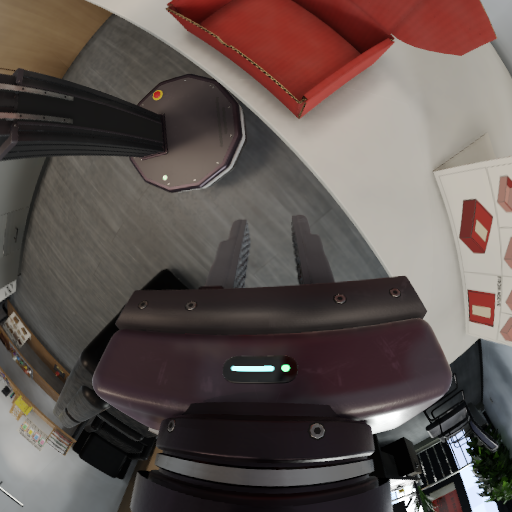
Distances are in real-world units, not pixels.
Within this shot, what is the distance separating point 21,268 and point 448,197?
3113 millimetres

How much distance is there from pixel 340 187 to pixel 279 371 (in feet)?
0.981

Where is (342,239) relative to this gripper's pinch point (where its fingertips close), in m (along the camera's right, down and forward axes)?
(0.446, -0.068, 0.964)

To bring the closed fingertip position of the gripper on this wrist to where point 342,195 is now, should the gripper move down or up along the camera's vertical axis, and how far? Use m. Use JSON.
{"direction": "up", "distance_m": 0.067}

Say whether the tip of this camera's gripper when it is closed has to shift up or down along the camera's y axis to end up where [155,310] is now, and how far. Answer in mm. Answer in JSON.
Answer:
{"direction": "down", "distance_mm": 39}

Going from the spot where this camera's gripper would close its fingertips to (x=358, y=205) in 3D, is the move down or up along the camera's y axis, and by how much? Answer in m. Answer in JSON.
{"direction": "up", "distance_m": 0.055}

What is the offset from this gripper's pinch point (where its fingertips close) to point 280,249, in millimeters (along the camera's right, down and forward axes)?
(118, -15, 1013)

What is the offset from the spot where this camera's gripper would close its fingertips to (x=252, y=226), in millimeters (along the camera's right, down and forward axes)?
(-28, -132, 983)

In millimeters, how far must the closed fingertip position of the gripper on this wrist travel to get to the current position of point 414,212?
281

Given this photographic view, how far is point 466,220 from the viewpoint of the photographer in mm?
252

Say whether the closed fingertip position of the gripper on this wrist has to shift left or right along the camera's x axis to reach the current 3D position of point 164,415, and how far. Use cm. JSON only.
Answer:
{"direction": "left", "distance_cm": 3.5}

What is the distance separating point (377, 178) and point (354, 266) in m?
0.977

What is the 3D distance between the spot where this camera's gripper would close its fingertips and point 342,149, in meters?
0.206

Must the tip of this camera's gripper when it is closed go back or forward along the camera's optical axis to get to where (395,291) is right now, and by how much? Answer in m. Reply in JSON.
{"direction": "back", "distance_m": 0.096}

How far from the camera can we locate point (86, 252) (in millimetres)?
1302

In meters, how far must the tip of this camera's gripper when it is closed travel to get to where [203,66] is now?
0.290

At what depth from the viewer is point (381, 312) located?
0.202ft

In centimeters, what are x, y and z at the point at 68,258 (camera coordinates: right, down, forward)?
(-147.7, 2.0, 134.2)

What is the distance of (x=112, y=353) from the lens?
5.8 centimetres

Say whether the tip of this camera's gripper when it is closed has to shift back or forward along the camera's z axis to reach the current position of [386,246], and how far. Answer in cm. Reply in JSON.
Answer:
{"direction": "forward", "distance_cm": 15.6}
